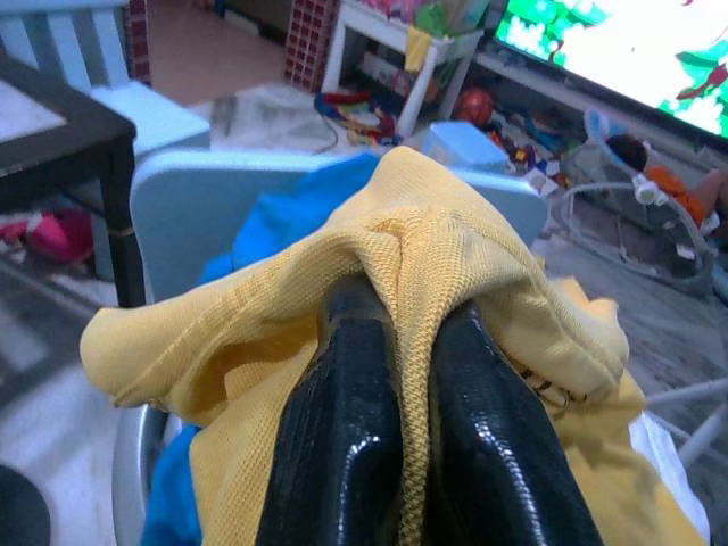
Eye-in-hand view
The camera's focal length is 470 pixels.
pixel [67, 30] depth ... 92 cm
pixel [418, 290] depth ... 7 cm
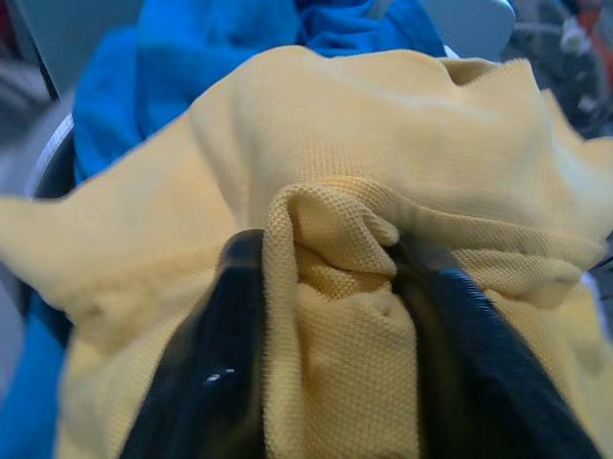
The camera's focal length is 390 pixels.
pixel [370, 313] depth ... 7 cm
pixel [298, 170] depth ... 9 cm
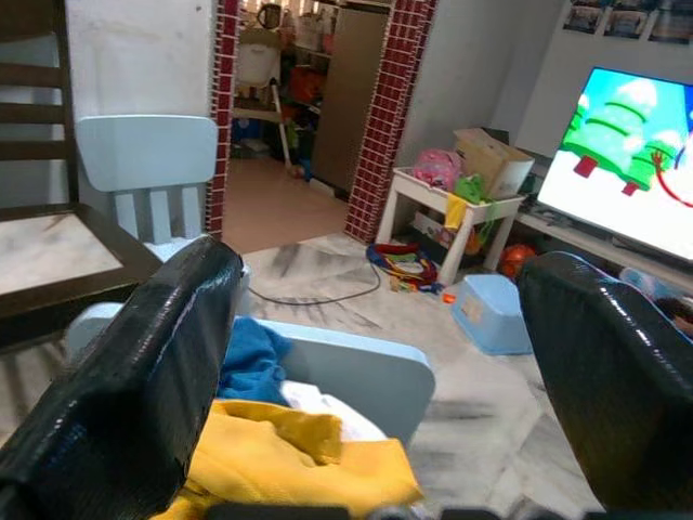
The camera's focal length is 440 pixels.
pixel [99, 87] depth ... 105 cm
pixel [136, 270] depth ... 86 cm
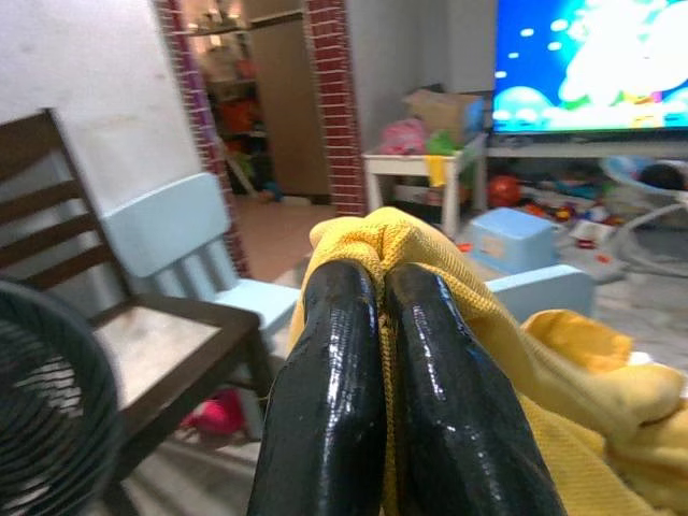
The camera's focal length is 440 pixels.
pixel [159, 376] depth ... 78 cm
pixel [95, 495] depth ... 38 cm
